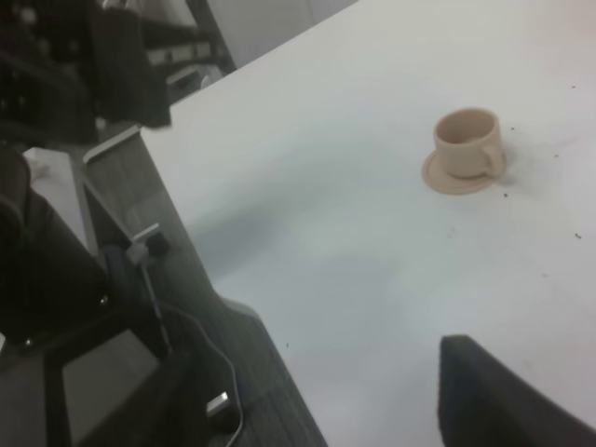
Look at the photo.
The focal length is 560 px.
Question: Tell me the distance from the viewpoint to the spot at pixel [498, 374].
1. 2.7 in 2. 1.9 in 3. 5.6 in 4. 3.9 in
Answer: 4.

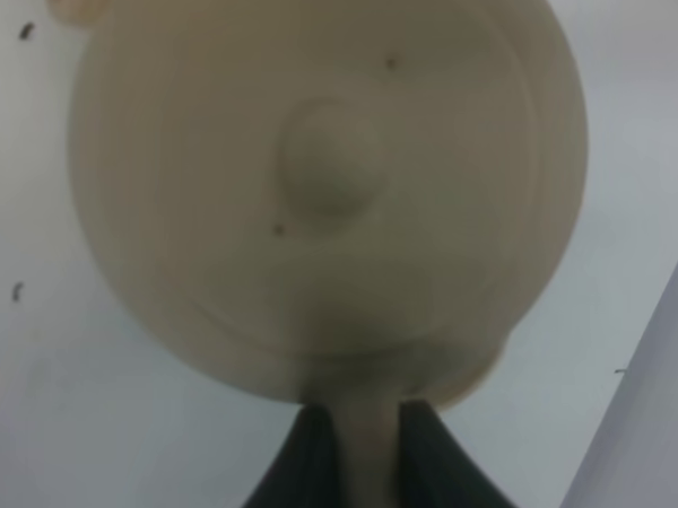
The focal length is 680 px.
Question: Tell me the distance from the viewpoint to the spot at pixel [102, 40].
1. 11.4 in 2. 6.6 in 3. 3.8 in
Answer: 2.

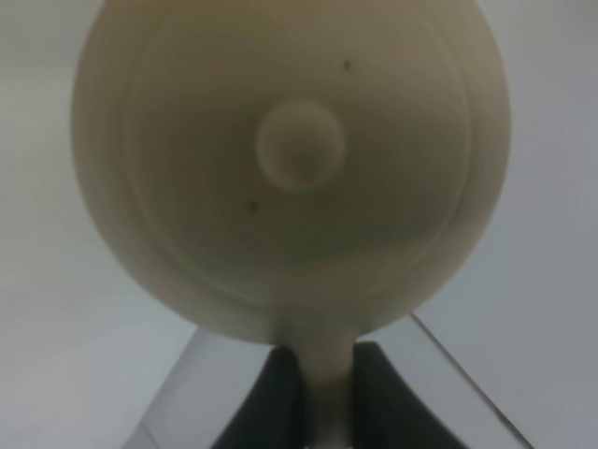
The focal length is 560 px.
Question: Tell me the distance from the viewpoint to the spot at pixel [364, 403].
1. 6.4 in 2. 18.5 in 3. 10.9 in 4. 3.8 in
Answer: 4.

